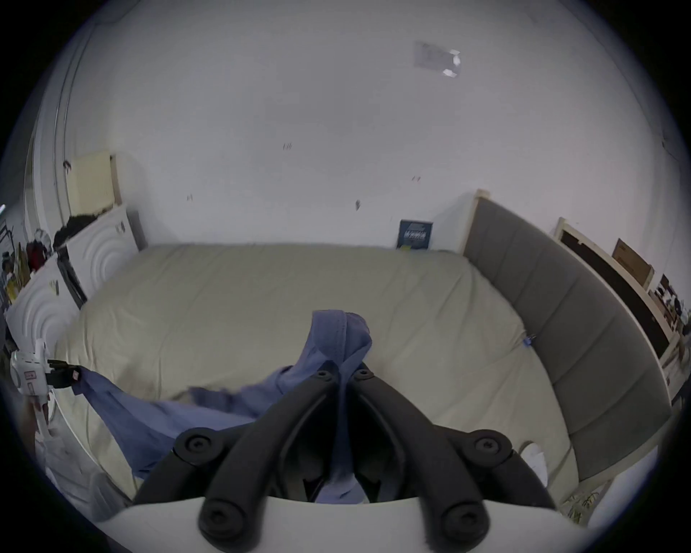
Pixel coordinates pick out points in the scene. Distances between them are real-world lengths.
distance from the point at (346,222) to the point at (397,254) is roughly 0.307 m
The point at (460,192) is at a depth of 0.881 m.
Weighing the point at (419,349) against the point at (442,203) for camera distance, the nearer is the point at (419,349).
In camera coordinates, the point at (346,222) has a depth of 1.013 m.
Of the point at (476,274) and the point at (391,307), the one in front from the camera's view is the point at (391,307).
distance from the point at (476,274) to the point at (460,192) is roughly 0.444 m
